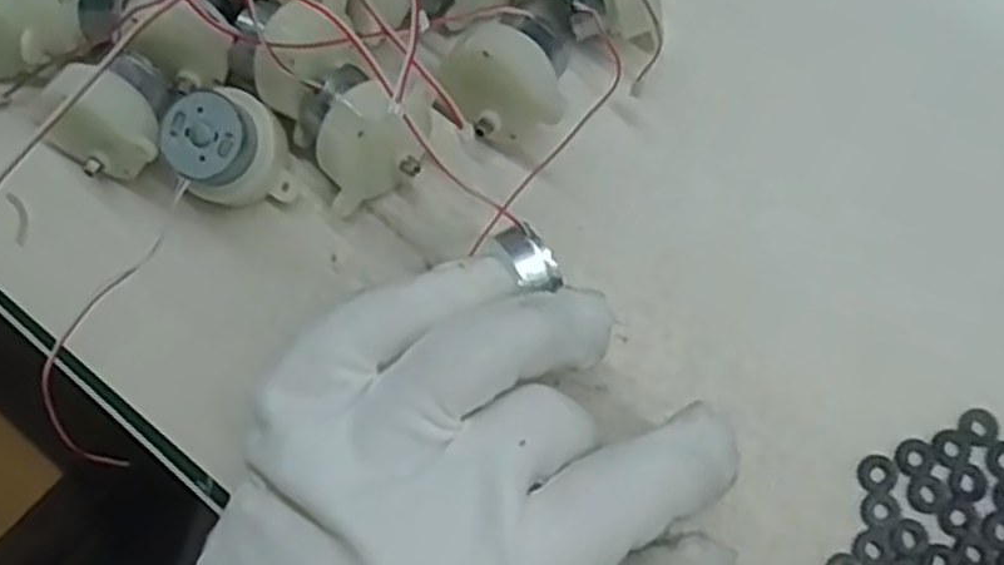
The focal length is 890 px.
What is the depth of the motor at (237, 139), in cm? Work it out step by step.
Opposite edges: (159, 146), (288, 146)
Actual size ≈ 3.6 cm
Size in the image = 288 - 159 = 129 px
Distance from the camera = focal length × actual size / size in the image = 890 × 3.6 / 129 = 24.8 cm
